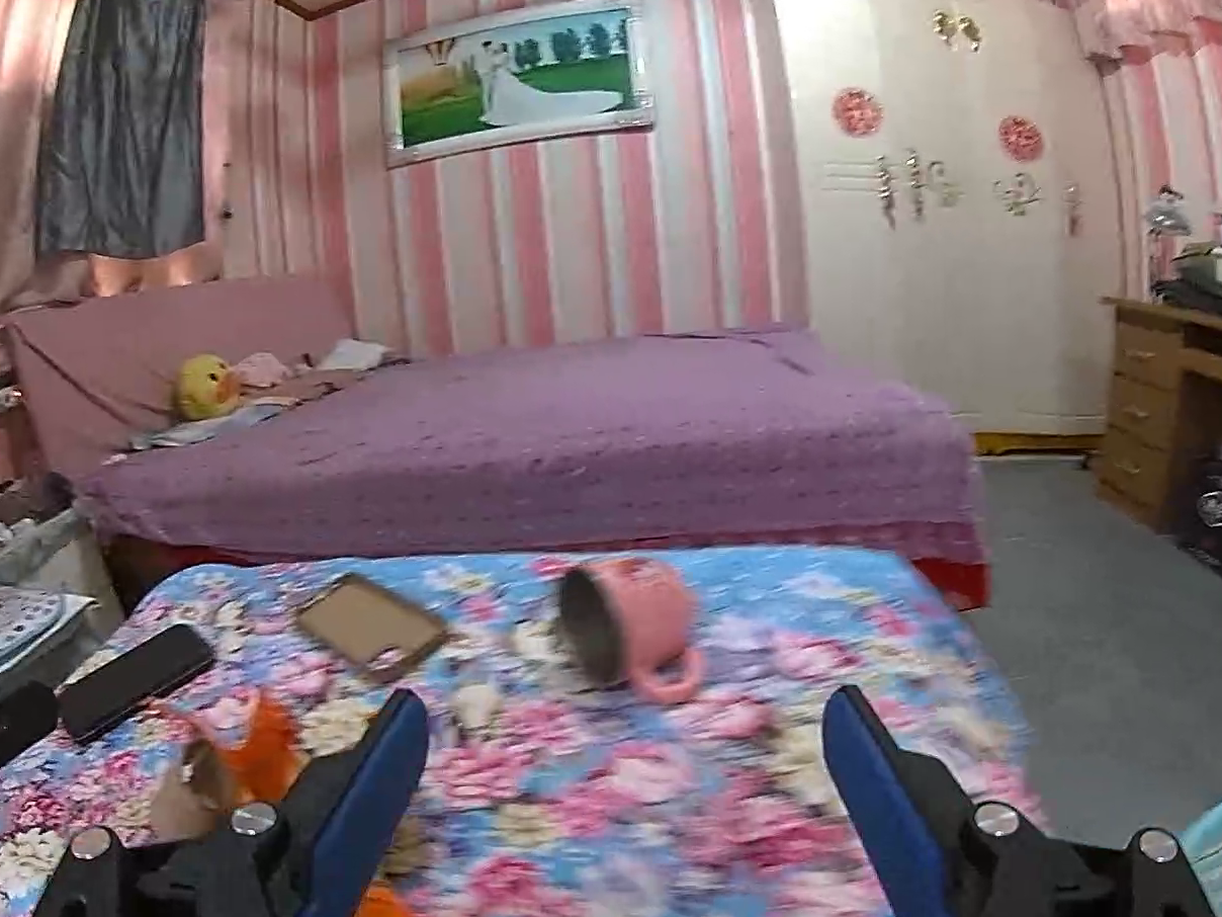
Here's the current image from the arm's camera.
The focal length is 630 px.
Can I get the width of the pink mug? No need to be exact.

My estimate is 8 cm.

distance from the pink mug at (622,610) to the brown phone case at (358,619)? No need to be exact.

Roughly 24 cm in a straight line.

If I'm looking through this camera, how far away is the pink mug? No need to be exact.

About 35 cm.

